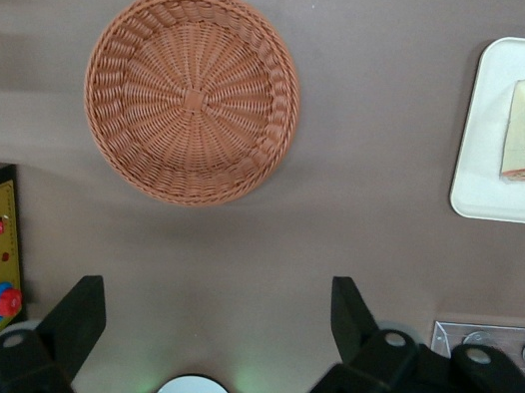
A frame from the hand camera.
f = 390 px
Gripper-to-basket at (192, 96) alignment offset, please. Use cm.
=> 6.9 left and 7.5 up
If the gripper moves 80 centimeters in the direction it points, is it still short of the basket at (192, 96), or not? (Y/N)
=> N
